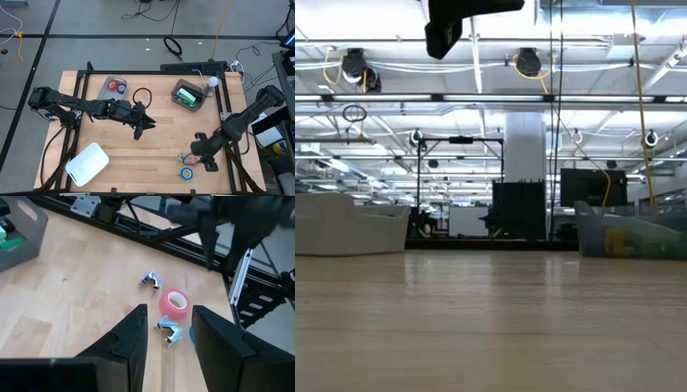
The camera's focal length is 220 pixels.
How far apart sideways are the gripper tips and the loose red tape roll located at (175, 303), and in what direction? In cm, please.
4.4 to the right
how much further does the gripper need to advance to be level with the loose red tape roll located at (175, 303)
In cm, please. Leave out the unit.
30.7
